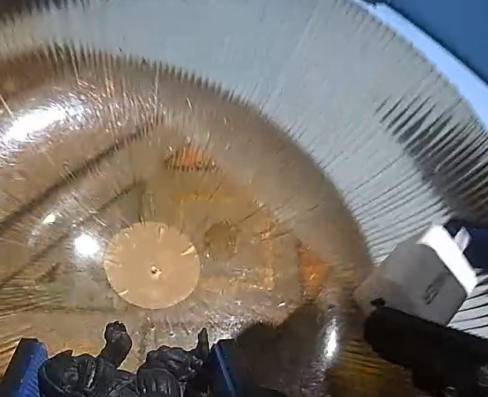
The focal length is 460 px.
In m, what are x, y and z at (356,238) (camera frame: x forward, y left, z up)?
(0.215, -0.055, -0.018)

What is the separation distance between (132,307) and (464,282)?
118 mm

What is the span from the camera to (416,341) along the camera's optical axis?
12.0 centimetres

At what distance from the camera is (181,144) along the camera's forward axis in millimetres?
214

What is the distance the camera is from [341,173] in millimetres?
228

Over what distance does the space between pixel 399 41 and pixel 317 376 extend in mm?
148

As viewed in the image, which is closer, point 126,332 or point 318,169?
point 126,332

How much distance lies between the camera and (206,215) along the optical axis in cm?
19.5

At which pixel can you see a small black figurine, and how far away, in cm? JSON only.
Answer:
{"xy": [129, 392], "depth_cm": 11.7}

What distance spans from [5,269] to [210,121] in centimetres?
12.3

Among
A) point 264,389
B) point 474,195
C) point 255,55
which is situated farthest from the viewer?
point 255,55

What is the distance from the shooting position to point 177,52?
0.23 metres

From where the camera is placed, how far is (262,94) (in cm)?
23.6

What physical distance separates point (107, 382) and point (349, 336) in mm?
108

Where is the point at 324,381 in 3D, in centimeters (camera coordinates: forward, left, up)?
(17.0, -3.5, -7.0)

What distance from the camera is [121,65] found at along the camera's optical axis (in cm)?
22.1

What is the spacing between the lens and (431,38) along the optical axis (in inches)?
15.74

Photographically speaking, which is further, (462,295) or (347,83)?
(347,83)
